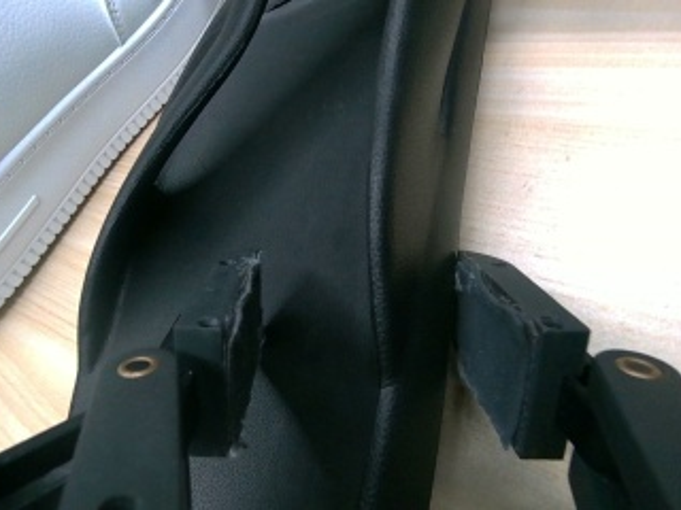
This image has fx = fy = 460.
Operator: Compute the depth of the surface at (94, 156) in camera coordinates. Answer in cm. Return JSON.
Robot: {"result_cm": 19.4}
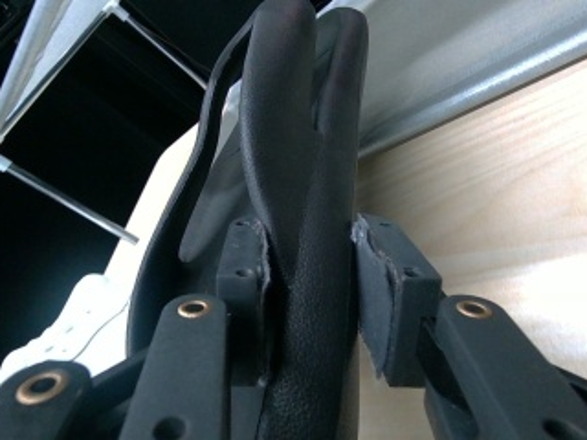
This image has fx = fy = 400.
Operator: Compute the depth of the surface at (66, 226) in camera coordinates. Answer in cm. Return JSON.
Robot: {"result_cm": 137.9}
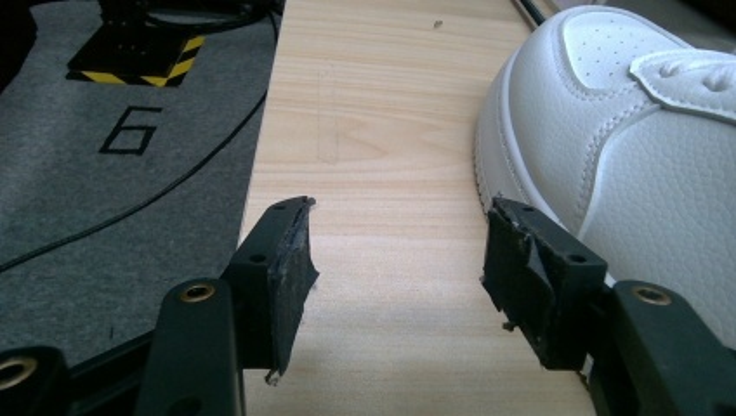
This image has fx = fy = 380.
Operator: Compute the depth of the surface at (101, 233) in camera coordinates. Answer in cm. Return JSON.
Robot: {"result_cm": 86.3}
